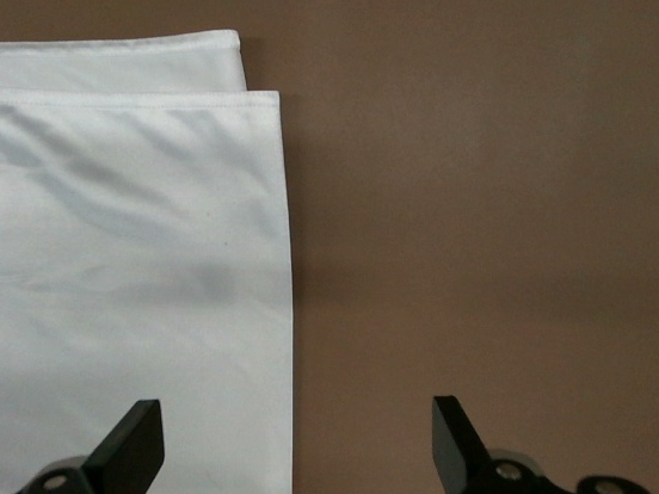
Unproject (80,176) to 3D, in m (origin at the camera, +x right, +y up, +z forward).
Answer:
(-0.179, 0.051, 0.329)

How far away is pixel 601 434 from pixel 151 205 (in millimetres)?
397

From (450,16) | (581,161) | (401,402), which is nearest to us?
(450,16)

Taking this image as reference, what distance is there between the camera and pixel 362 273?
0.346 m

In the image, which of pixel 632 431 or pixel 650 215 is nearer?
pixel 650 215

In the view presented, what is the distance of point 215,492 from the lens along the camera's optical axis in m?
0.385

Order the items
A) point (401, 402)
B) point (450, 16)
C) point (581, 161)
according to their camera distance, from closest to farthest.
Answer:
point (450, 16)
point (581, 161)
point (401, 402)

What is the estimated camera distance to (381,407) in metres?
0.369

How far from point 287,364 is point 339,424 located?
0.218 feet

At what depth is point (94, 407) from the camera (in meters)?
0.369

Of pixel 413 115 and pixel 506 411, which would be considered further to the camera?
pixel 506 411

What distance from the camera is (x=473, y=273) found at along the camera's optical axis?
1.136 feet

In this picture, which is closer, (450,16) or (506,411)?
(450,16)

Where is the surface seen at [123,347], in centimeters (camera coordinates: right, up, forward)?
(-15.9, -7.8, 35.8)

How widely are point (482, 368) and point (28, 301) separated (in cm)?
35.3

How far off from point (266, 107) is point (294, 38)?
0.051 meters

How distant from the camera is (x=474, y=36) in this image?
1.019ft

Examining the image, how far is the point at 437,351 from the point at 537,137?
0.175 m

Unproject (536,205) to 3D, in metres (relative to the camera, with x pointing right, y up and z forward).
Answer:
(0.151, 0.030, 0.336)

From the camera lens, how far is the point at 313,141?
326 millimetres

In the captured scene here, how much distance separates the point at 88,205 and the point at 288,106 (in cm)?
16.2

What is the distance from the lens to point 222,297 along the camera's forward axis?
34.9 centimetres

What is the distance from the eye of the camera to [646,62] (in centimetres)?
31.5
